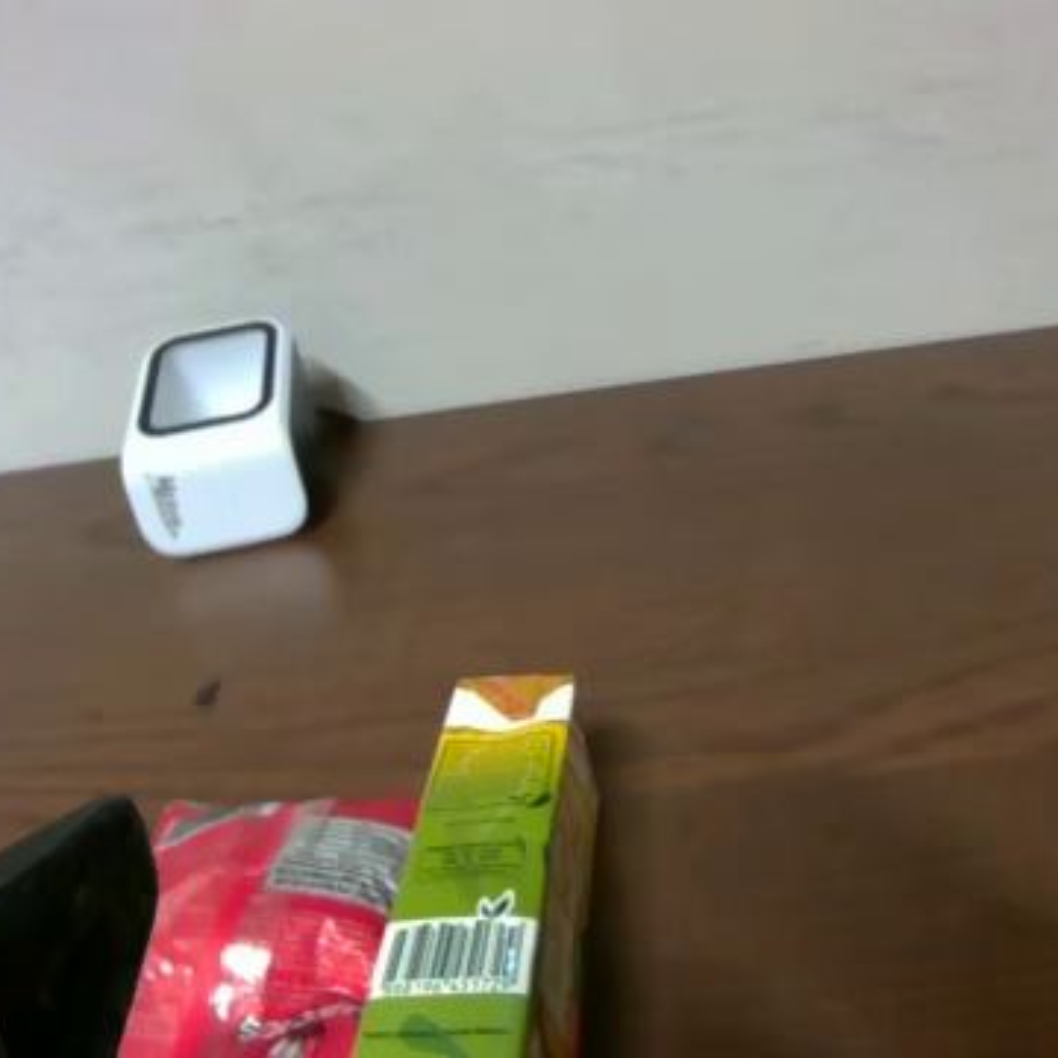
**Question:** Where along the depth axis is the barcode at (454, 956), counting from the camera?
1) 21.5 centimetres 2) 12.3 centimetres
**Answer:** 1

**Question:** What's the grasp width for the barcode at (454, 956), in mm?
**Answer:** 16 millimetres

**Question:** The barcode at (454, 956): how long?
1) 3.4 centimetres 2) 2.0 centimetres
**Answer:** 1

